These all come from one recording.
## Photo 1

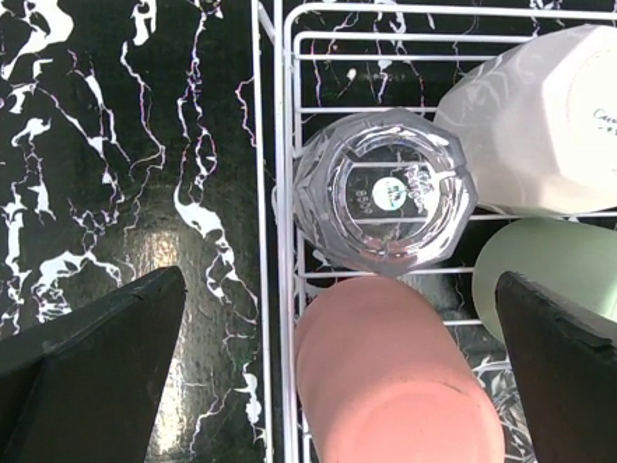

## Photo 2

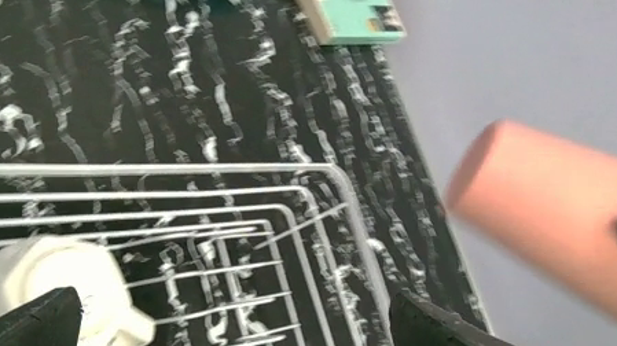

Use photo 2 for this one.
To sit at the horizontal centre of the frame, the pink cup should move left.
